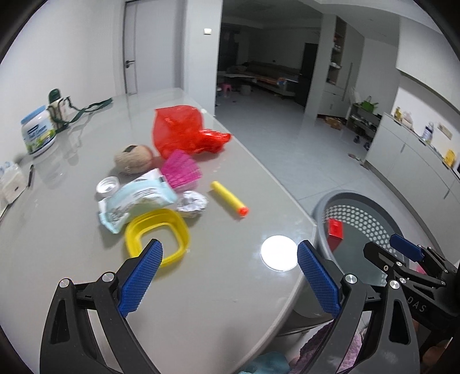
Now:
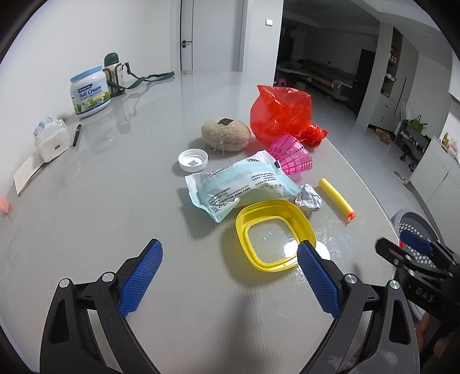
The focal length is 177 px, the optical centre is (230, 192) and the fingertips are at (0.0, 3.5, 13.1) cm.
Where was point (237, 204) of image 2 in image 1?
[128, 217]
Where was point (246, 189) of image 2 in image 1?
[131, 205]
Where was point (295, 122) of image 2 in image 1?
[186, 136]
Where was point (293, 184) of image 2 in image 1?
[174, 193]
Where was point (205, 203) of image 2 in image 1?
[109, 220]
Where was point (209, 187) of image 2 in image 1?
[109, 207]
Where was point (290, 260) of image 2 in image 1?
[171, 257]
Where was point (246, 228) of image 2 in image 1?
[138, 236]
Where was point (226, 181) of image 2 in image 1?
[118, 201]
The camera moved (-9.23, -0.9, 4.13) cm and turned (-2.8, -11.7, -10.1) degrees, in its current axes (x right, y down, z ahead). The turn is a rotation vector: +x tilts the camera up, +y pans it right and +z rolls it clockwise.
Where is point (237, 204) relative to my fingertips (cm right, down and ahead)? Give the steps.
In image 1: (128, 217)
Lens distortion: too large to triangulate
Depth: about 16.9 cm
Right of the camera = (x - centre x) * depth / focal length = (237 - 230) * 16.9 / 177 = 0.7 cm
Down from the camera = (y - centre y) * depth / focal length = (204 - 192) * 16.9 / 177 = 1.1 cm
Offset = (right, down, depth) - fingertips = (0.7, 1.1, 16.9) - (0.0, 3.5, 13.1) = (0.7, -2.4, 3.8) cm
Would the fingertips close on that exact spot? no
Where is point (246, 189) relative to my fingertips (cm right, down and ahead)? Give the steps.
In image 1: (131, 205)
Lens distortion: too large to triangulate
Depth: about 16.4 cm
Right of the camera = (x - centre x) * depth / focal length = (246 - 230) * 16.4 / 177 = 1.5 cm
Down from the camera = (y - centre y) * depth / focal length = (189 - 192) * 16.4 / 177 = -0.3 cm
Offset = (right, down, depth) - fingertips = (1.5, -0.3, 16.4) - (0.0, 3.5, 13.1) = (1.5, -3.8, 3.3) cm
Would the fingertips close on that exact spot? no
